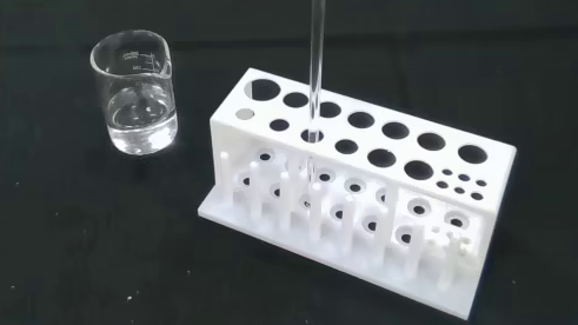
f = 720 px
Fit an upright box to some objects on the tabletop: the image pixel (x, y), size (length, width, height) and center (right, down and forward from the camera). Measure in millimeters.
- white test tube rack: [406, 205], [224, 101, 90], [49, 17, 586] mm
- glass beaker: [132, 68], [67, 65, 98], [-139, -61, 651] mm

